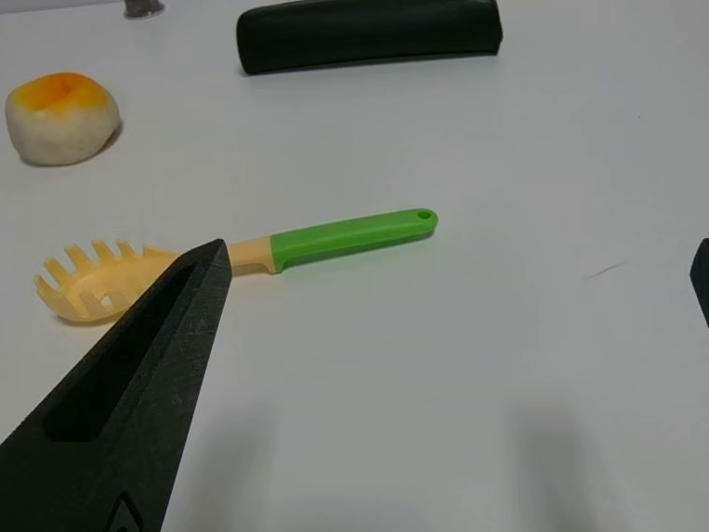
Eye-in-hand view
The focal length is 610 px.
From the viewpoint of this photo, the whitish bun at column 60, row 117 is 15 in away.
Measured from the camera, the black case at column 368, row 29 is 17 in away.
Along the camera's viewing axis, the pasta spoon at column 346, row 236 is 12 in out.
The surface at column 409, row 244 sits 12 in from the camera.
